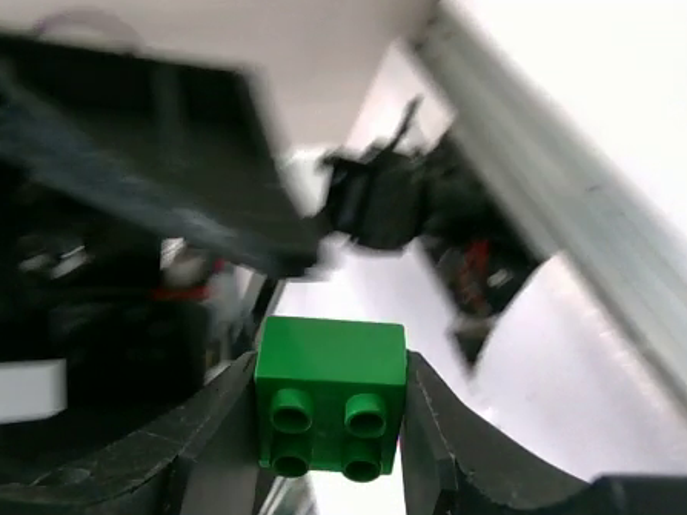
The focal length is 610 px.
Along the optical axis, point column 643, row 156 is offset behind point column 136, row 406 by 20.0 cm.
